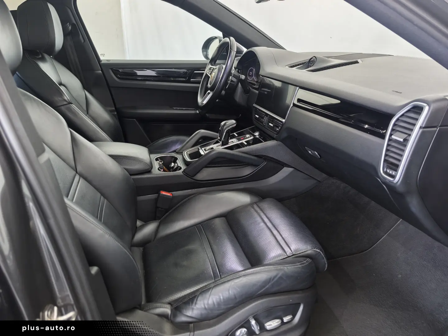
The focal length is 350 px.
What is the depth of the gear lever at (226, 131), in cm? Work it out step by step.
Opposite edges: (233, 119), (222, 145)
True size ≈ 11.8 cm
Apparent size = √((233 − 222)² + (145 − 119)²) = 28 px
Depth = focal length × true size ÷ apparent size = 350 × 11.8 ÷ 28 = 147.5 cm
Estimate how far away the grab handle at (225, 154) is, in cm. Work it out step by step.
Opposite edges: (184, 173), (263, 159)
True size ≈ 31.2 cm
Apparent size = √((263 − 184)² + (173 − 159)²) = 80 px
Depth = focal length × true size ÷ apparent size = 350 × 31.2 ÷ 80 = 136.5 cm
